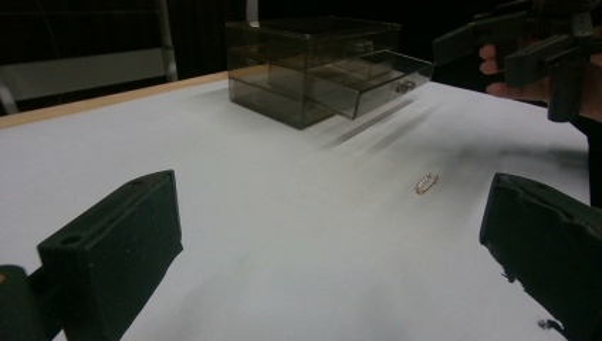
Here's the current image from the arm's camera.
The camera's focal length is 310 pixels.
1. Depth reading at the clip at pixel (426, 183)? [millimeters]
289
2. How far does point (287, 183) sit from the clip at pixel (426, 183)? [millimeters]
131
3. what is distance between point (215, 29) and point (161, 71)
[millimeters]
238
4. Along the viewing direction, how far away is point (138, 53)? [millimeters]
936
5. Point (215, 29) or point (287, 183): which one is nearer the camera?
point (287, 183)
